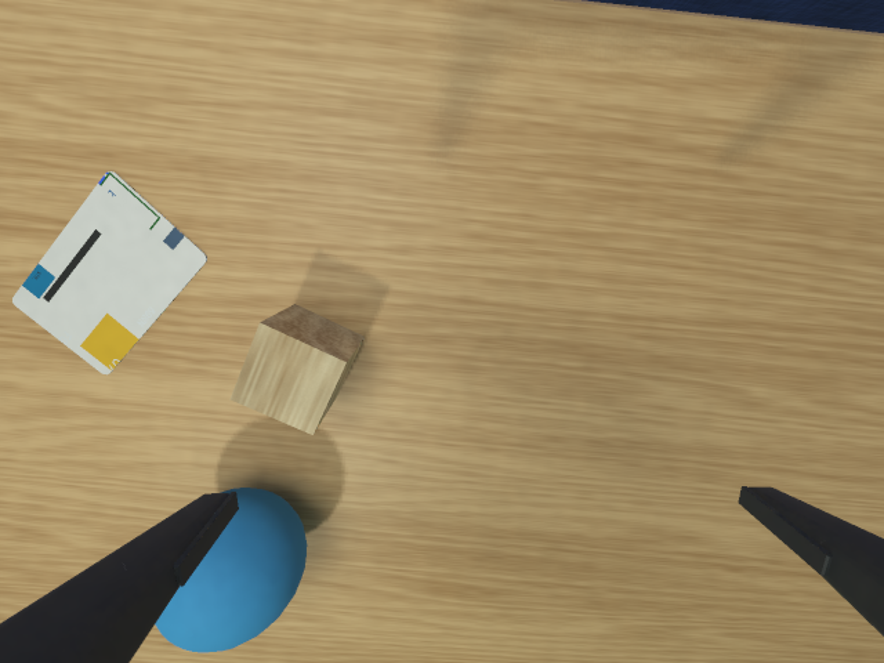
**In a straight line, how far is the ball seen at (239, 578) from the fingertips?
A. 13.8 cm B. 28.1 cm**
A. 13.8 cm

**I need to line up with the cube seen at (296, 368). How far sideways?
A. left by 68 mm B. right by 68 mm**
A. left by 68 mm

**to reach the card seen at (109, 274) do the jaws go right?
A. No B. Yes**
A. No

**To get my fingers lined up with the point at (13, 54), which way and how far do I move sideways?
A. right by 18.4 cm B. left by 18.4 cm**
B. left by 18.4 cm

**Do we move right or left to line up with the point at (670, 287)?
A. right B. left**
A. right

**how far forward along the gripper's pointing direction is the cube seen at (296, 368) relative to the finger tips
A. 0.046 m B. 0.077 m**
B. 0.077 m

